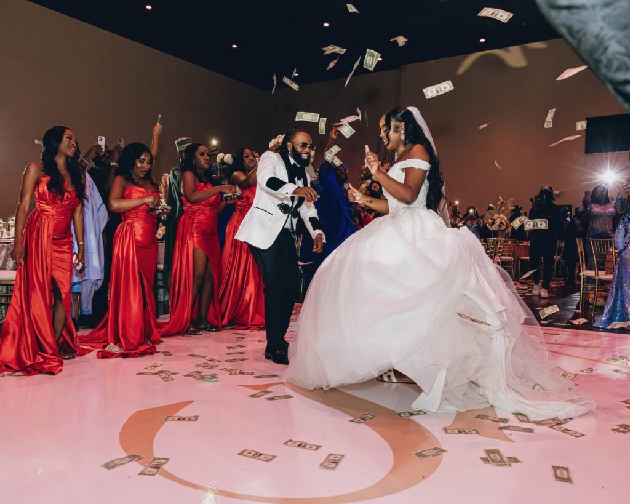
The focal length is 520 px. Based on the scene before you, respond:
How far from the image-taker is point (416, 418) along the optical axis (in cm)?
248

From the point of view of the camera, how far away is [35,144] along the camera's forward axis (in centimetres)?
880

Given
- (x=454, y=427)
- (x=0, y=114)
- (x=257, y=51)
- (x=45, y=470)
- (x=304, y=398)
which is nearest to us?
(x=45, y=470)

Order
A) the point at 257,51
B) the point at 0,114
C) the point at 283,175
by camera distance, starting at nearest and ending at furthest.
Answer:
the point at 283,175 < the point at 0,114 < the point at 257,51

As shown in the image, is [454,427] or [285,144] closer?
[454,427]

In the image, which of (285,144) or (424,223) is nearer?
(424,223)

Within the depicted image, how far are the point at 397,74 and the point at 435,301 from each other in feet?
39.0

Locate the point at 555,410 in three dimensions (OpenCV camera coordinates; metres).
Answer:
(1.16, 0.77, 2.49)

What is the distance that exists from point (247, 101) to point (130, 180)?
10071 millimetres

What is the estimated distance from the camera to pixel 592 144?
11594 millimetres

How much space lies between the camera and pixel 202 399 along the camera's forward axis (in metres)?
2.72

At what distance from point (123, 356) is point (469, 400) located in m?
2.40

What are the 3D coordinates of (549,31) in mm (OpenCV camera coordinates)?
(4892, -4615, 10797)

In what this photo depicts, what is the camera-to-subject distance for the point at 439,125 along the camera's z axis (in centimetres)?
1307

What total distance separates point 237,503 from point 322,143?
12515 mm

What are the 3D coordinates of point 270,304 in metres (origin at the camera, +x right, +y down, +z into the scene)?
(-0.31, 0.36, 3.59)

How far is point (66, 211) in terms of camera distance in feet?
11.5

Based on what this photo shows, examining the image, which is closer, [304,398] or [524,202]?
[304,398]

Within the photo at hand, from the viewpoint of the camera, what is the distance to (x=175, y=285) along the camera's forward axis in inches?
183

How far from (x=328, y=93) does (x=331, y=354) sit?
12.1 metres

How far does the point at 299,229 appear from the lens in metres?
5.99

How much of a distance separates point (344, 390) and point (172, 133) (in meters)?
9.68

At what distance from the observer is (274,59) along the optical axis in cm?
1198
